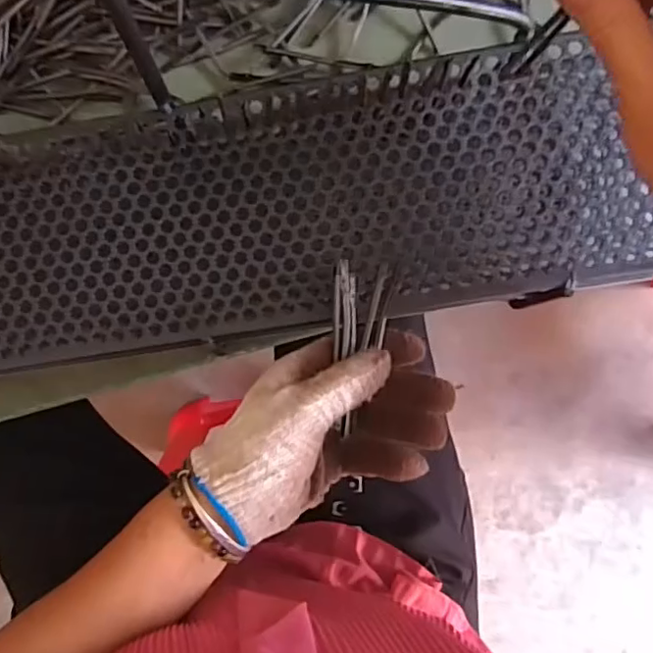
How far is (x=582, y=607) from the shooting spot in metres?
1.096

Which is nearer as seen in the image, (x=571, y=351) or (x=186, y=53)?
(x=186, y=53)

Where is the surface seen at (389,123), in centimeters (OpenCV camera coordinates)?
(3.5, -11.8, 36.6)

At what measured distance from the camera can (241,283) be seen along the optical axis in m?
0.361

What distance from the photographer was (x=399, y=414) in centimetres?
33.6

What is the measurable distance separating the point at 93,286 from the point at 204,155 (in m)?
0.105

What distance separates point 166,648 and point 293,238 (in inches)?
9.31

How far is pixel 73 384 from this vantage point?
0.432m

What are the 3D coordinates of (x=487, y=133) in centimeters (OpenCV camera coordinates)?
(9.1, -11.1, 37.2)

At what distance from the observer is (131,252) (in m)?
0.355

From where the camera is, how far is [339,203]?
365 mm

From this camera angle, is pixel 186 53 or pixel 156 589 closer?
pixel 156 589

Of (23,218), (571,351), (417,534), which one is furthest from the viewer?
(571,351)

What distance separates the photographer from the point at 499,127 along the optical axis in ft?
1.224

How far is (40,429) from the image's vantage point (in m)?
0.577

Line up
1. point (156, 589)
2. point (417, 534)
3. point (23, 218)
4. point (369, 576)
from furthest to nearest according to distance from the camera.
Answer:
point (417, 534), point (369, 576), point (23, 218), point (156, 589)

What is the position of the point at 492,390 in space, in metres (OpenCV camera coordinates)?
(0.283, 0.116, 1.081)

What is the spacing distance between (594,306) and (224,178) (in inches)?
33.47

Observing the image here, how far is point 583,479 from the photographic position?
1.077 m

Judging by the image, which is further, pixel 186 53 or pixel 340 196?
pixel 186 53

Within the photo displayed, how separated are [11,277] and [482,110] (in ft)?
0.987

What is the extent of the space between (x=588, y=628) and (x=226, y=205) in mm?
1089

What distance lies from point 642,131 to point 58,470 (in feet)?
1.892
